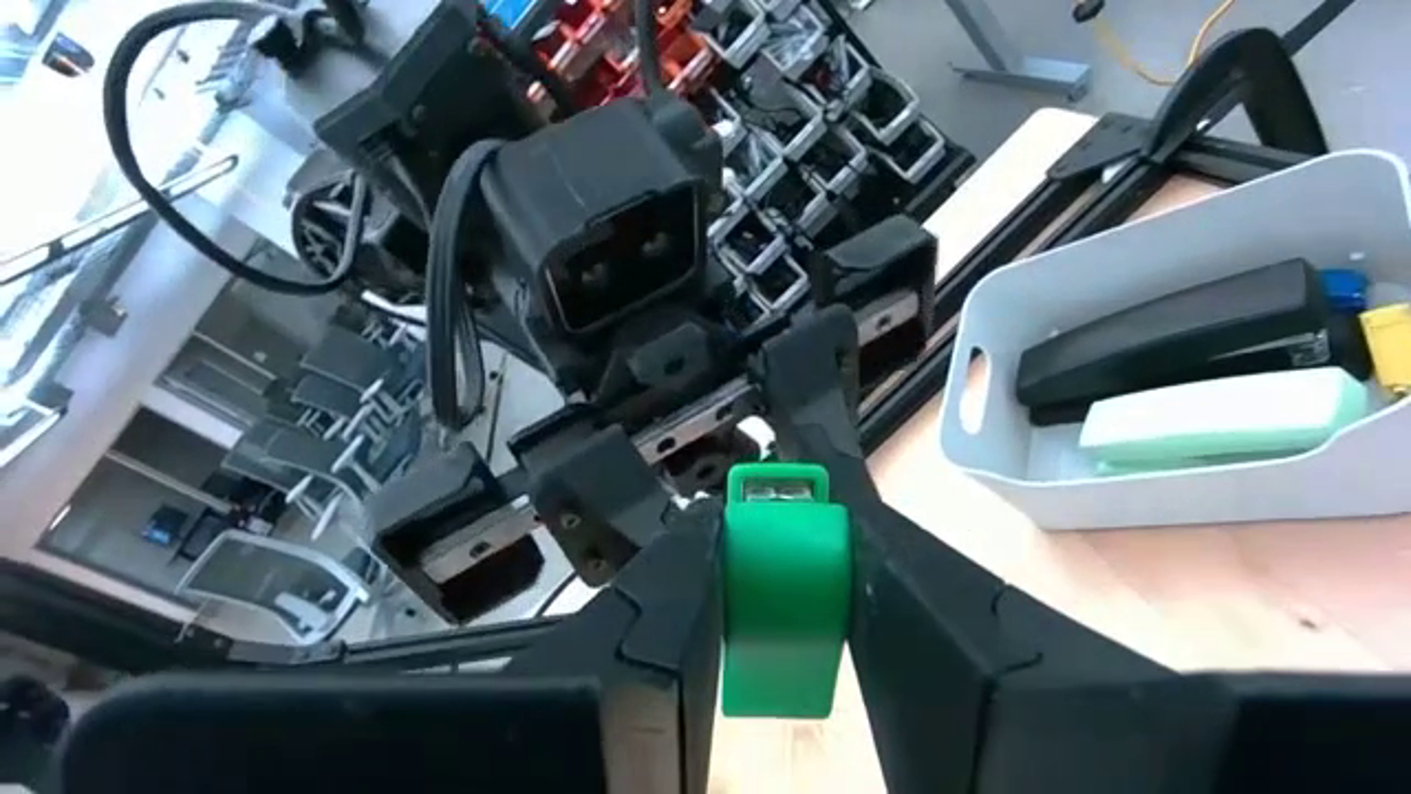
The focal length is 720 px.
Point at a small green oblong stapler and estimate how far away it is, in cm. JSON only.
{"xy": [783, 585], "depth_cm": 9.5}
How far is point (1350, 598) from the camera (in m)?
0.281
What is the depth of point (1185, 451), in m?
0.321
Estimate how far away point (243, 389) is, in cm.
446.6
